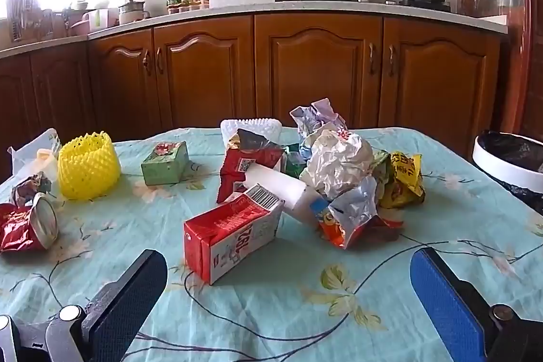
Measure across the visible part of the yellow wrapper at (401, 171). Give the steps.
Actual size ≈ 6.0 cm
Opposite edges: (401, 152), (401, 206)
Size in pixels = 206 - 152 = 54 px
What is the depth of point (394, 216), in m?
0.295
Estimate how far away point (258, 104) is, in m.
1.100
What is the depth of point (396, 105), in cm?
98.4
